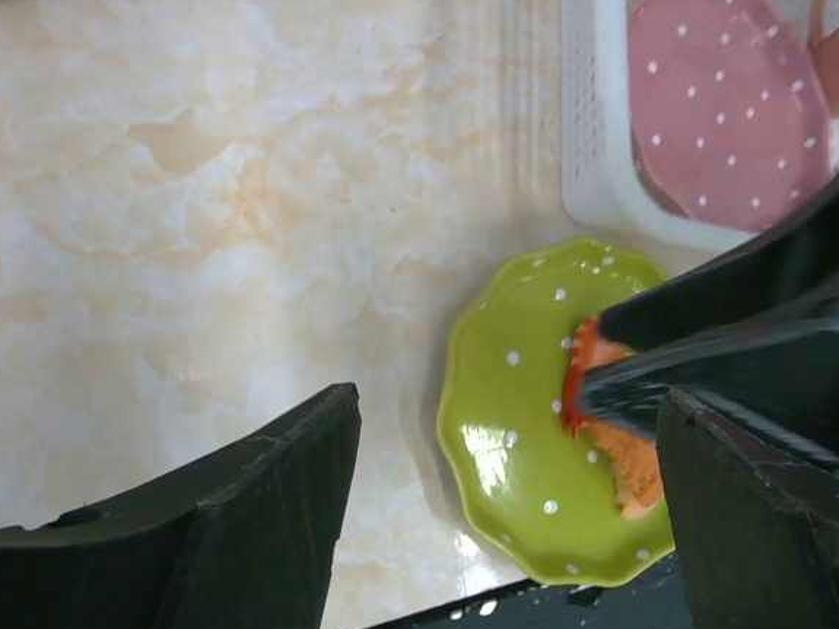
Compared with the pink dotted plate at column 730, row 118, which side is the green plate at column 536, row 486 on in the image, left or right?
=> left
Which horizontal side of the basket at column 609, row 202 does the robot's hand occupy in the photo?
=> left
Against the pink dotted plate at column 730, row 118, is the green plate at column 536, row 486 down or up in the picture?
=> down
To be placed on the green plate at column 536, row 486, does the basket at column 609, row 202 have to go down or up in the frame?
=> down
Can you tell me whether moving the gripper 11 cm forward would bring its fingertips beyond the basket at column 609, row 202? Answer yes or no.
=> no
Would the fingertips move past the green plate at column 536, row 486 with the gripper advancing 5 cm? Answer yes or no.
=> no
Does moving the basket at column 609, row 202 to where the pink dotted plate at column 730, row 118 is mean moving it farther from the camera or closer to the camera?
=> farther
